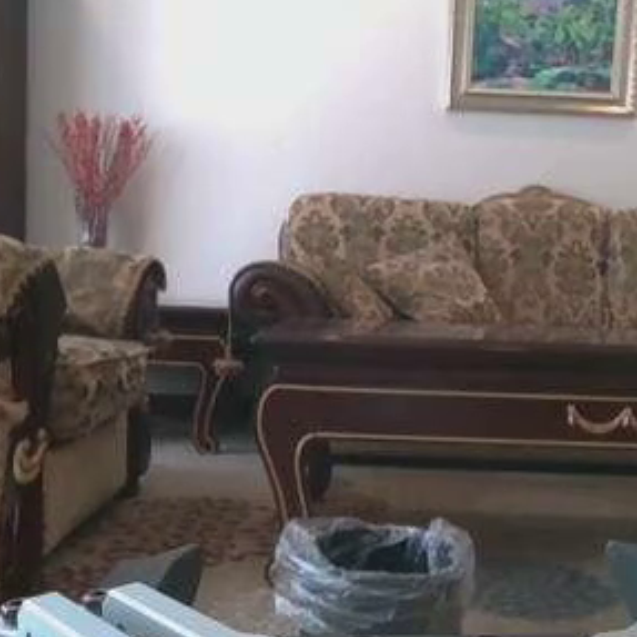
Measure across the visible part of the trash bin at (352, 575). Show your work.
Real size ≈ 25.0 cm
Edge pixels: (274, 575), (471, 575)
Size in pixels = 471 − 274 = 197 px
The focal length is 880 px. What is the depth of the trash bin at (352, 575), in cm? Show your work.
Distance = focal length × real size ÷ size in pixels = 880 × 25.0 ÷ 197 = 111.7 cm
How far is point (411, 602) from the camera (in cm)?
104.5
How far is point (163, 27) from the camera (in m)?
3.680
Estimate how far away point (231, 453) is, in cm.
300.0
